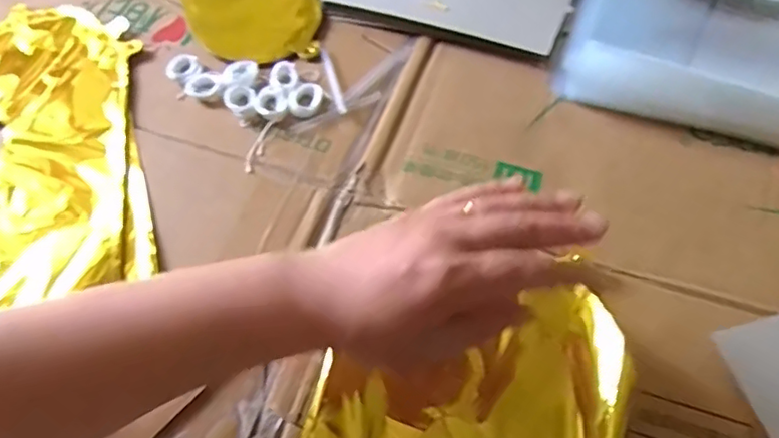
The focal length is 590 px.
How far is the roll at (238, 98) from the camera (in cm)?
46.1
